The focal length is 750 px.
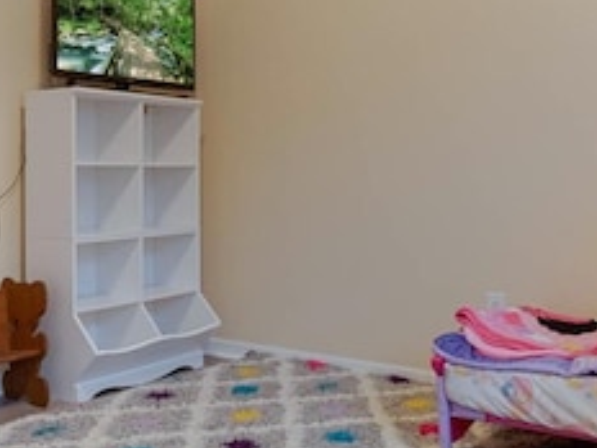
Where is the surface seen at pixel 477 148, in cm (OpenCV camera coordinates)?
(69, -30, 281)

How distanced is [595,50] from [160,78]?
1826 millimetres

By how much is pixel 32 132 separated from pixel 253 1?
112cm

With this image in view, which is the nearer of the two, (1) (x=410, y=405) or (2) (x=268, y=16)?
(1) (x=410, y=405)

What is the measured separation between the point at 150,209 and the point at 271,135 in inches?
26.2

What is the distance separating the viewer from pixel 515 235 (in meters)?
2.75

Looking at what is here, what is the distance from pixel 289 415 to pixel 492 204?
1.06m

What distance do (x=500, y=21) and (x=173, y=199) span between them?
1658 millimetres

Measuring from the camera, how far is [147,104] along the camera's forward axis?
10.7 feet

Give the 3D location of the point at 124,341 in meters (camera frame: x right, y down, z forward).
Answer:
(-0.70, 0.47, 3.22)

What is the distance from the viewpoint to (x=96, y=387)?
301 cm

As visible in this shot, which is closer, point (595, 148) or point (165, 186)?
point (595, 148)

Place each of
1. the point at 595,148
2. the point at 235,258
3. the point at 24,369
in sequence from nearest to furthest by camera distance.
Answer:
the point at 595,148 < the point at 24,369 < the point at 235,258

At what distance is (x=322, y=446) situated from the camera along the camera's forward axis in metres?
2.37

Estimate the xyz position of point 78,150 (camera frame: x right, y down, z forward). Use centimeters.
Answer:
(-91, -32, 323)

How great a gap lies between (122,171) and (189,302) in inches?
26.1

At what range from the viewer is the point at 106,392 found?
3.04 m

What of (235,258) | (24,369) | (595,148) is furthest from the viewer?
(235,258)

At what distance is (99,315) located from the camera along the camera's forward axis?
3.28 metres

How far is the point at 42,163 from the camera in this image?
3.04m

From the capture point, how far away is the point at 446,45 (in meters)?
2.85

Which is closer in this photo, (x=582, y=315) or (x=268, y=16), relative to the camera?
(x=582, y=315)

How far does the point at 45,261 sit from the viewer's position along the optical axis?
3.05 metres
